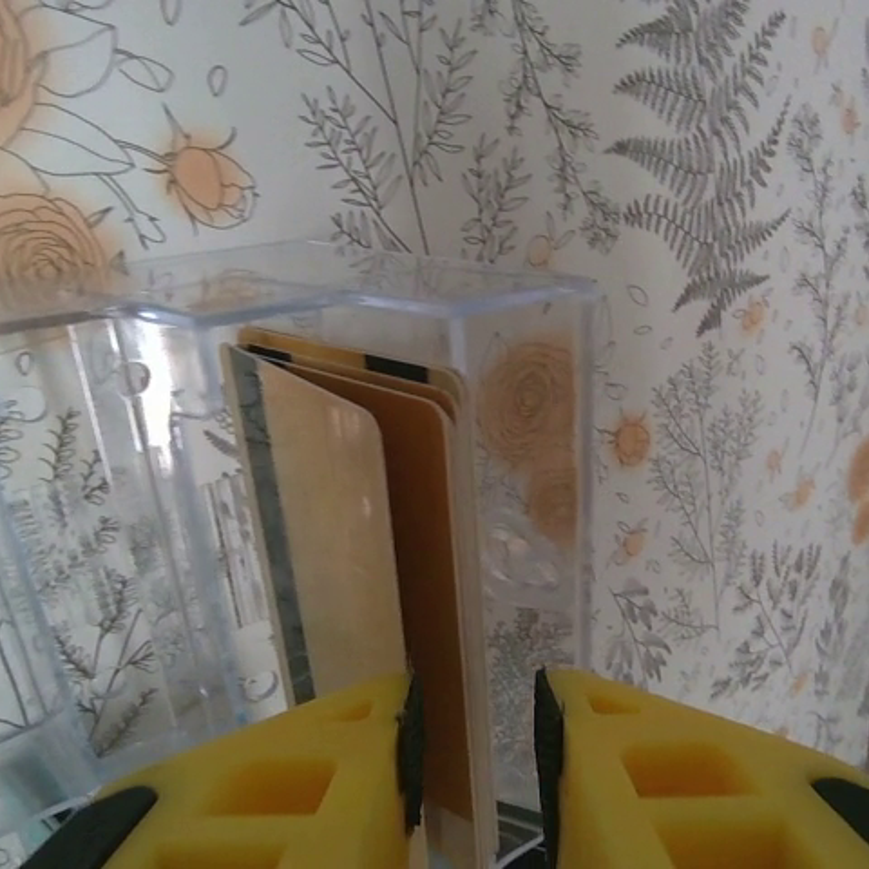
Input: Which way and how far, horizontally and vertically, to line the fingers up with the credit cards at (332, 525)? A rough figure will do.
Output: Left by 0.02m and up by 0.01m.
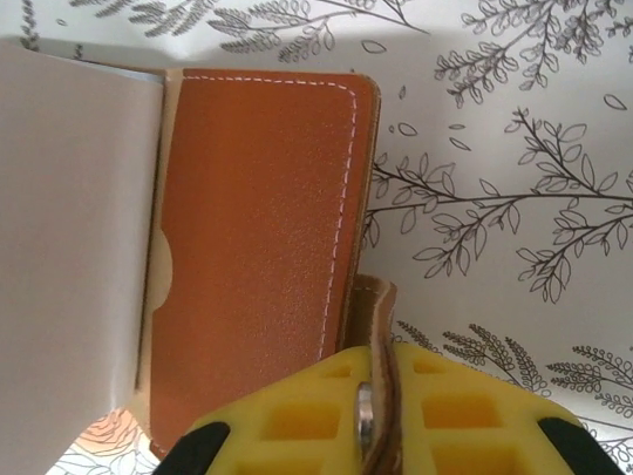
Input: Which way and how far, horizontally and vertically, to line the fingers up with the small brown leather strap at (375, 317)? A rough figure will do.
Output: Left by 0.00m and up by 0.01m.
